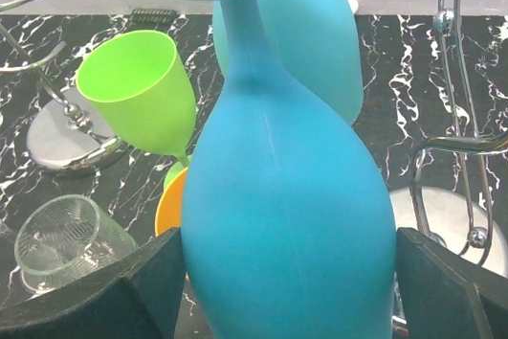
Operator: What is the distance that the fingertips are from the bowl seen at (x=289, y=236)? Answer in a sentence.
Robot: The bowl seen at (x=289, y=236) sits 0.040 m from the gripper's fingertips.
